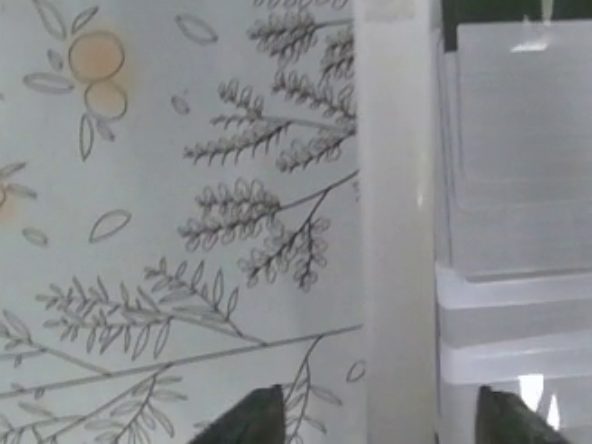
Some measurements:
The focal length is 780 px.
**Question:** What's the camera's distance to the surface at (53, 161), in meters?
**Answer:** 0.194

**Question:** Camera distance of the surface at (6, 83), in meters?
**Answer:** 0.193

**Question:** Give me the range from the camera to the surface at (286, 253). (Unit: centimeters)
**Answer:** 19.2

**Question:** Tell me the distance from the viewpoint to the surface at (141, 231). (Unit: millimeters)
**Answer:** 195

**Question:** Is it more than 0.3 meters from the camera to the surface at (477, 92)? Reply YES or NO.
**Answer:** NO

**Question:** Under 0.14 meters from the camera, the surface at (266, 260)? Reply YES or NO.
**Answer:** NO

